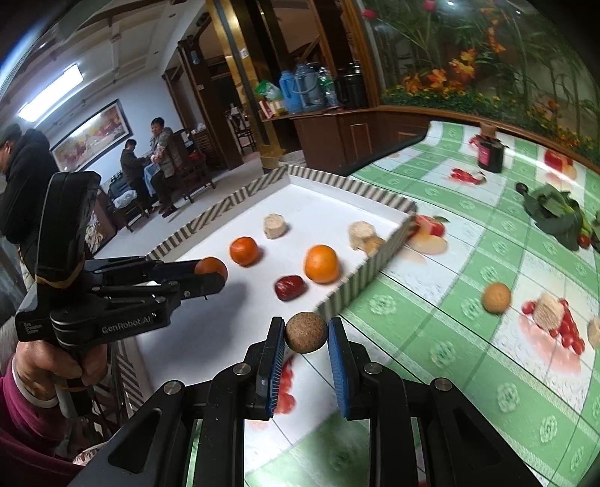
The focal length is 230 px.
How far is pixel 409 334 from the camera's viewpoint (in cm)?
16.1

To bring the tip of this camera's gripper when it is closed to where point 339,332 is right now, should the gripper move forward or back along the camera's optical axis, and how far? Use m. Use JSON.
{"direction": "back", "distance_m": 0.027}

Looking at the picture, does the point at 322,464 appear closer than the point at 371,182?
Yes

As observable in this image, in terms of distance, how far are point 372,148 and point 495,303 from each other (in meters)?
1.436

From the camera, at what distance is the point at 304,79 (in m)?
1.142

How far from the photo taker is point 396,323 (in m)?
0.171

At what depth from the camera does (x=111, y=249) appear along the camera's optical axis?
2700 millimetres

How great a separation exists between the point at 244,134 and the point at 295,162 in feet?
8.913

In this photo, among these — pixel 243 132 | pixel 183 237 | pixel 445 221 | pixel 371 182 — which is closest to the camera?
pixel 445 221

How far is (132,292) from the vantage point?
0.124 m

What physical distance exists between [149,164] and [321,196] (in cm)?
343.7

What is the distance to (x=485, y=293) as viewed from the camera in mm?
147

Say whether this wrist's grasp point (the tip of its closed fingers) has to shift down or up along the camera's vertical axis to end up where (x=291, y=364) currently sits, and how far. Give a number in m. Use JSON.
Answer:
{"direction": "down", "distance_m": 0.039}

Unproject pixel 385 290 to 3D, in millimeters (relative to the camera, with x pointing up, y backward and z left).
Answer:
(-21, -198, -75)

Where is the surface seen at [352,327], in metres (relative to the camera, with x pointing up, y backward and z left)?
(-0.049, -0.180, -0.041)

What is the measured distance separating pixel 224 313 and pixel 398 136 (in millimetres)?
1373

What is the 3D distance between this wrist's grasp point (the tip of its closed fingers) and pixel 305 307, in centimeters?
7.1

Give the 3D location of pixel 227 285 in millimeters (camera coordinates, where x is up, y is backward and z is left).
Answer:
(-21, -241, 80)

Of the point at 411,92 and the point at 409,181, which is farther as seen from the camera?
the point at 411,92

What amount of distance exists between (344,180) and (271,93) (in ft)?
5.663

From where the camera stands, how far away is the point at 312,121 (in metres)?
1.316

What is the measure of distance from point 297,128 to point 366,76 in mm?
641

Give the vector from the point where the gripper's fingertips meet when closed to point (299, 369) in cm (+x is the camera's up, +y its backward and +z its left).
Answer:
(-4.2, -3.4, 0.3)

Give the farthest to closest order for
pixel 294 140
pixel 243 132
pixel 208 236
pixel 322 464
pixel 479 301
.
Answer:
pixel 243 132 > pixel 294 140 > pixel 208 236 > pixel 479 301 > pixel 322 464

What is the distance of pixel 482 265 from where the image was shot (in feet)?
0.593

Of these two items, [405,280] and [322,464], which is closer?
[322,464]

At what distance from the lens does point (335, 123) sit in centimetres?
120.4
